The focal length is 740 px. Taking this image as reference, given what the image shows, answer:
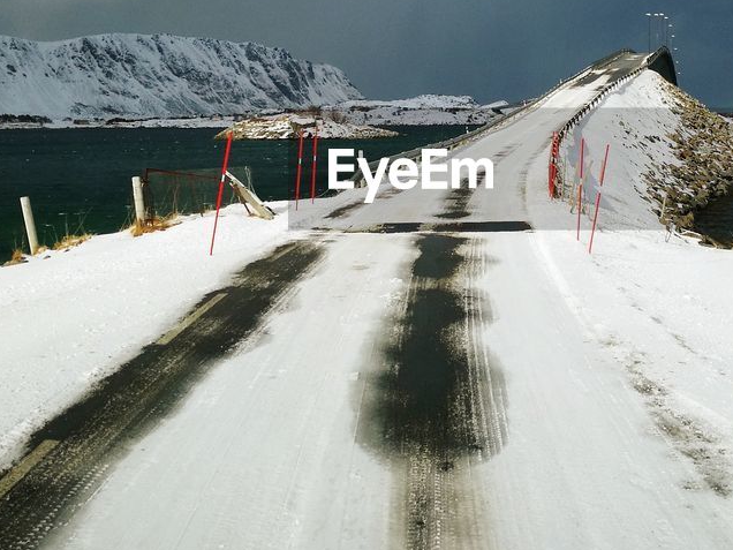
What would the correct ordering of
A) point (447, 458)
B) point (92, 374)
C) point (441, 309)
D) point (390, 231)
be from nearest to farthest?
point (447, 458) → point (92, 374) → point (441, 309) → point (390, 231)

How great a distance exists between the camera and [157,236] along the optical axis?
16.5 metres

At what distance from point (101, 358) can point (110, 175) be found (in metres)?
63.6

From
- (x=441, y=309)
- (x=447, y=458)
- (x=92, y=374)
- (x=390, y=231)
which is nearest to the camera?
(x=447, y=458)

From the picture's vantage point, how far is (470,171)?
2650cm

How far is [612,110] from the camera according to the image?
41824 millimetres

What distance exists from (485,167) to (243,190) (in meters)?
11.3

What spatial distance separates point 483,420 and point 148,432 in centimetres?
266

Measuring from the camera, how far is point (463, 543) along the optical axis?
455 cm

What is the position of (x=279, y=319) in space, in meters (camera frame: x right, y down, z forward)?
(-1.00, 0.51, 9.66)

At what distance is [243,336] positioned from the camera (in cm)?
907

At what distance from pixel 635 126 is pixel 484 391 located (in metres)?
35.3

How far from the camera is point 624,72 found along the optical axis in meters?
59.0

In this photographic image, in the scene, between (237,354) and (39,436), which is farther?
(237,354)

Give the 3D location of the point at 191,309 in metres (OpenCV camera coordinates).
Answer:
(-2.18, 0.38, 10.40)

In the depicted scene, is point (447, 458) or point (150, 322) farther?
point (150, 322)

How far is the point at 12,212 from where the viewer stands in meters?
42.9

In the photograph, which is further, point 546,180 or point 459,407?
point 546,180

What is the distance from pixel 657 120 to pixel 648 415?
40406 mm

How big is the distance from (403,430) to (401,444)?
0.25 metres

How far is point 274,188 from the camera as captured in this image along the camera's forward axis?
48522mm

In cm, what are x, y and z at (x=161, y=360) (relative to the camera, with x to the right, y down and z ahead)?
(-203, 82, 839)

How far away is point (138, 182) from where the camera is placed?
781 inches
